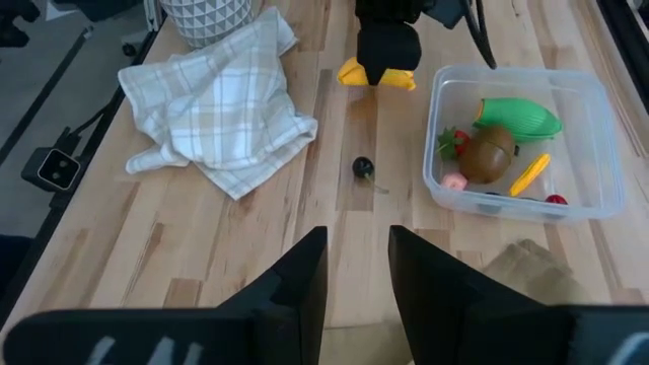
hand lined up w/ the yellow toy banana near (348, 80) to within 5 centimetres? Answer: Yes.
What's the z-distance of the yellow toy banana near (348, 80) from the camera? Round it. Spell it out. Answer: Forty-three centimetres.
